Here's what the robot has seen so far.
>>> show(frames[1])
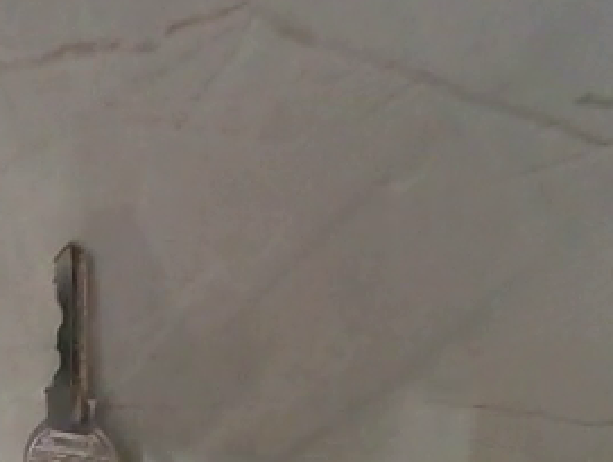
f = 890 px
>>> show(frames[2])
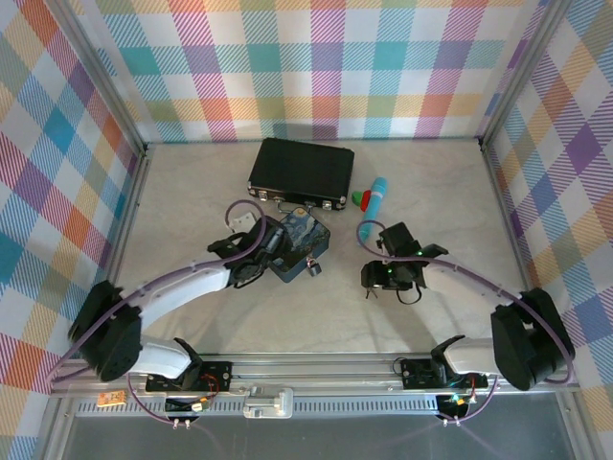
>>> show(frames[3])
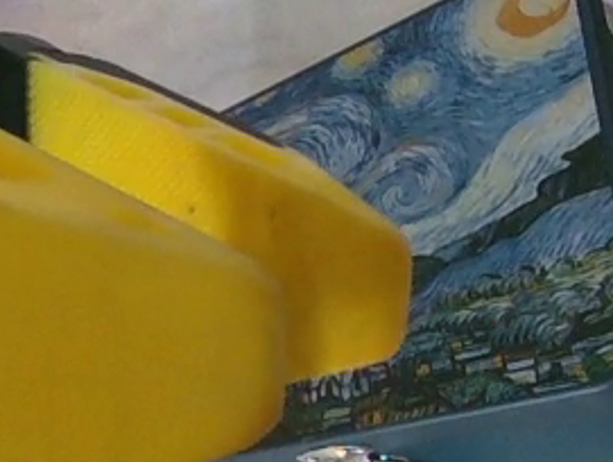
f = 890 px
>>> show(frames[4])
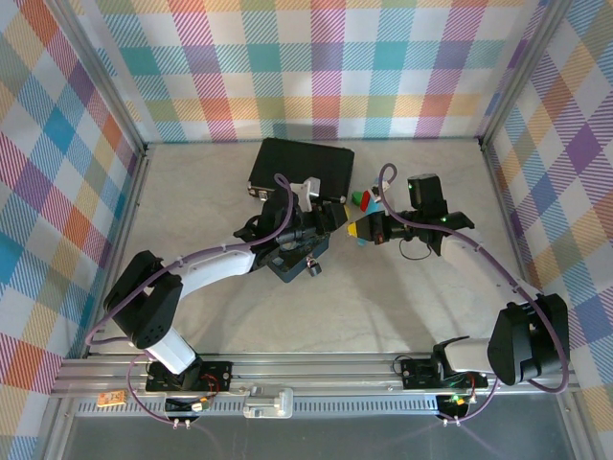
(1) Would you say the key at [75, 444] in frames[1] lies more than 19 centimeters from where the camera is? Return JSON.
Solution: {"answer": false}
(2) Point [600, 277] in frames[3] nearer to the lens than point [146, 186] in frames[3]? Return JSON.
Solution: {"answer": false}
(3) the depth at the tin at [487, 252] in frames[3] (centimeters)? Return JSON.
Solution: {"answer_cm": 23.9}
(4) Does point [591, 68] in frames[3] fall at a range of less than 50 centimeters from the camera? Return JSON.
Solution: {"answer": true}
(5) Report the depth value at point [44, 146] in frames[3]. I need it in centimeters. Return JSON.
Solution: {"answer_cm": 12.8}
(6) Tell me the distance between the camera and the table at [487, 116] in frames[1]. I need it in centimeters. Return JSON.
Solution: {"answer_cm": 11.2}
